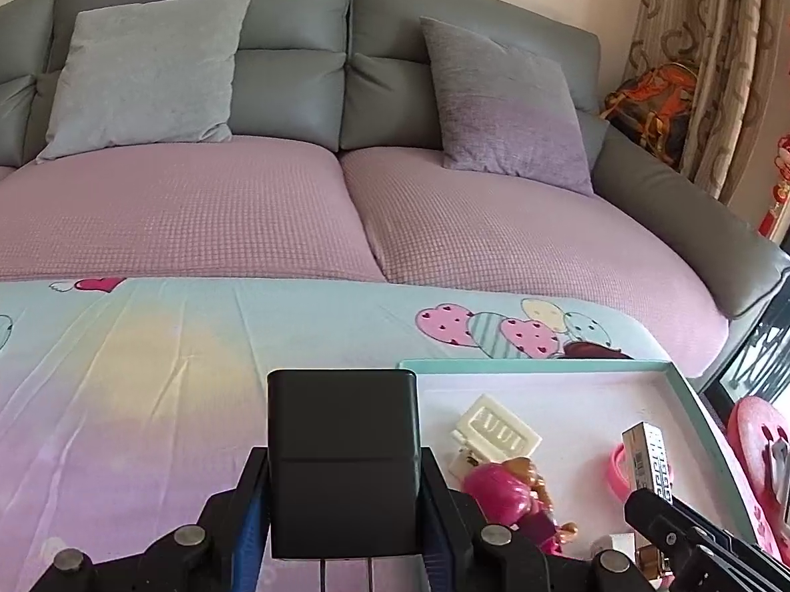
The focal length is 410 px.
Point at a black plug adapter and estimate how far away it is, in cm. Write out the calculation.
Position in the image: (342, 463)
Endpoints: (271, 493), (418, 492)
Size in pixels = √((418 - 271)² + (493 - 492)²) = 147 px
Physical size ≈ 3.7 cm
Distance from the camera = focal length · physical size / size in pixels = 410 · 3.7 / 147 = 10.3 cm
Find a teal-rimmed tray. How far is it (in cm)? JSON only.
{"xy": [539, 364], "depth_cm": 29.0}
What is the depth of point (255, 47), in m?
0.721
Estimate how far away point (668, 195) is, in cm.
72.4
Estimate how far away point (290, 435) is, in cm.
10.3
